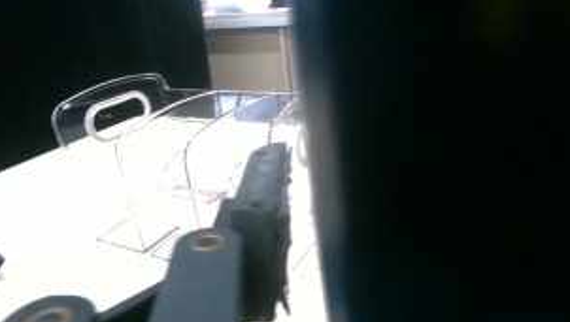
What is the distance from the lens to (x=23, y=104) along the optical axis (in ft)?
4.466

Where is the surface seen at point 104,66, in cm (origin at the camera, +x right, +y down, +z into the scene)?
(-68.9, -36.2, 157.9)

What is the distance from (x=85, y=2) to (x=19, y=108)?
1.470 feet

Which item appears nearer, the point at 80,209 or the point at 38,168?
the point at 80,209

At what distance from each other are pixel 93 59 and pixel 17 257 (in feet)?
4.220

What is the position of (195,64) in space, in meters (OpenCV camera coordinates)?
(-0.360, -0.389, 1.657)

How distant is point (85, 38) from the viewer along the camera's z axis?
1506 millimetres

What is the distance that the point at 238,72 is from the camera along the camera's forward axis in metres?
2.027

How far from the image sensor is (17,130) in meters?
1.358

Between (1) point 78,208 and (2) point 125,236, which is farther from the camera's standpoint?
(1) point 78,208

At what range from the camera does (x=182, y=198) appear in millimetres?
497

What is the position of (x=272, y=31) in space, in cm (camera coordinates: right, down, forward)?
(-5.5, -59.5, 185.7)

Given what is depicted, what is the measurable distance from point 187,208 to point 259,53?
5.123 ft

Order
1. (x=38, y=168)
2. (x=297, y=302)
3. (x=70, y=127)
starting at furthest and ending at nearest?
(x=38, y=168)
(x=70, y=127)
(x=297, y=302)

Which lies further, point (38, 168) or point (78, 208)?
point (38, 168)

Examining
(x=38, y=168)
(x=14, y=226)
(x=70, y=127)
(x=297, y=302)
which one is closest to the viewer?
(x=297, y=302)

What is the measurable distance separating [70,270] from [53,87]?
1.248 m

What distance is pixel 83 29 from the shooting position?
1.496 m

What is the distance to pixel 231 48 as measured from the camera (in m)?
1.988

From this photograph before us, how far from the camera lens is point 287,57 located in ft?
6.160

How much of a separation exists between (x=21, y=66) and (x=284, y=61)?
1.025 meters

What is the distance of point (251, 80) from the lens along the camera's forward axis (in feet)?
6.588

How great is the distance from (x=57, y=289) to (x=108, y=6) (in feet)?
4.770
